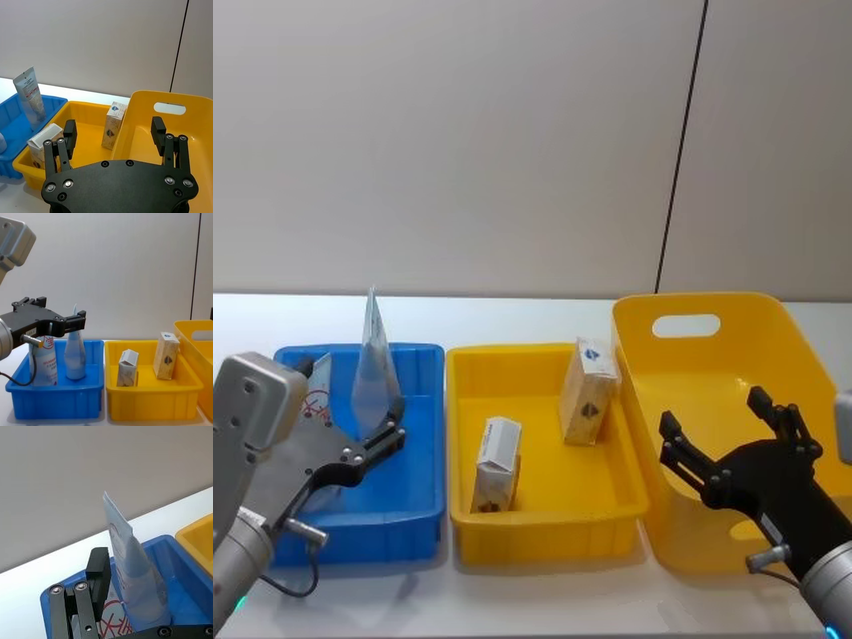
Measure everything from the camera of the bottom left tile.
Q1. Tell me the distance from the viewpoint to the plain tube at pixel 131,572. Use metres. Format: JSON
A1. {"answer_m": 0.288}

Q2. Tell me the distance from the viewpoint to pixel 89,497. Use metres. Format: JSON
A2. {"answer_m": 0.581}

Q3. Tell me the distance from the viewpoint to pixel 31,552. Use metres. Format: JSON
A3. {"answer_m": 0.597}

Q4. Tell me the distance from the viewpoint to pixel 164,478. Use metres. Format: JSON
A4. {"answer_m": 0.604}

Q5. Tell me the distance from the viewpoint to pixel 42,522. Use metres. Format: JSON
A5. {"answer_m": 0.578}

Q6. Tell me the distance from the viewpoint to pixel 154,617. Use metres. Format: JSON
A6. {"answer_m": 0.314}

